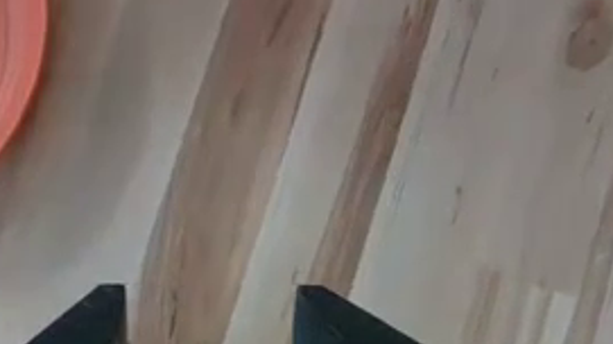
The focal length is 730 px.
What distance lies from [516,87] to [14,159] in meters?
0.22

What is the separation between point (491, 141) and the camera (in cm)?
33.8

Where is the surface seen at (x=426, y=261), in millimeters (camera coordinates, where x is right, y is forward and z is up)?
(49, 327, -38)

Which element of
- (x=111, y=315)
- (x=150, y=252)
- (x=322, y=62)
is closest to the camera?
(x=111, y=315)

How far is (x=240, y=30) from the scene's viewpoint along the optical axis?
0.33 m

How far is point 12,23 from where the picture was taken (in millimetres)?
310

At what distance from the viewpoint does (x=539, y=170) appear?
338mm

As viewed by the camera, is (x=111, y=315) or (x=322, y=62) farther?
(x=322, y=62)

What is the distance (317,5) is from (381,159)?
0.07 metres

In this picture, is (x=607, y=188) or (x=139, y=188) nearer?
(x=139, y=188)

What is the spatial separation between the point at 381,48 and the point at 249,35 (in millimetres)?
58

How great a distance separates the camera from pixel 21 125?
31.6 centimetres

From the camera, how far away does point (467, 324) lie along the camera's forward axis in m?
0.33

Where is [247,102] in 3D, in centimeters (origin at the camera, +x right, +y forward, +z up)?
(-2.7, 32.9, 3.1)

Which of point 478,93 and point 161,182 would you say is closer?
point 161,182

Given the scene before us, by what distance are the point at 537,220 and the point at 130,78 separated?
186mm

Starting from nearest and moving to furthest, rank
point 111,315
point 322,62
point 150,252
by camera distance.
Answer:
point 111,315
point 150,252
point 322,62

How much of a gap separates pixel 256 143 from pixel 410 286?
89mm

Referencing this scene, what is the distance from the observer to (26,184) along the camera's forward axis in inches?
12.30

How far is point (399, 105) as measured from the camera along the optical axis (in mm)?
336

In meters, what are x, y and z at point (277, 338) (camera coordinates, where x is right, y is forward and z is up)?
(-0.013, 0.315, -0.071)

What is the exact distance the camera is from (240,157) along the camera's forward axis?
32.5 centimetres

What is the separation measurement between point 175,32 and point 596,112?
0.18 metres
